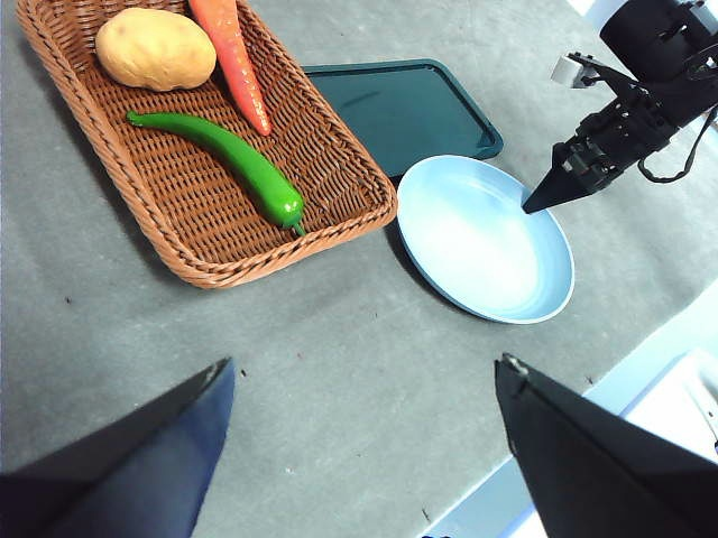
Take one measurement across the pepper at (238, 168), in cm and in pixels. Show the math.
True size ≈ 14.3 cm
Edges: (159, 112), (302, 213)
Size in pixels = √((302 − 159)² + (213 − 112)²) = 175 px
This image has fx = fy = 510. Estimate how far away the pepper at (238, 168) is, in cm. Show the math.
Depth = focal length × true size / size in pixels = 510 × 14.3 / 175 = 41.7 cm
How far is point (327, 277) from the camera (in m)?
0.43
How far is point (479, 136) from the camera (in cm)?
62.3
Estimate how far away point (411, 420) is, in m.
0.39
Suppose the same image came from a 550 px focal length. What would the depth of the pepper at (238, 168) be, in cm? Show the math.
Depth = focal length × true size / size in pixels = 550 × 14.3 / 175 = 44.9 cm
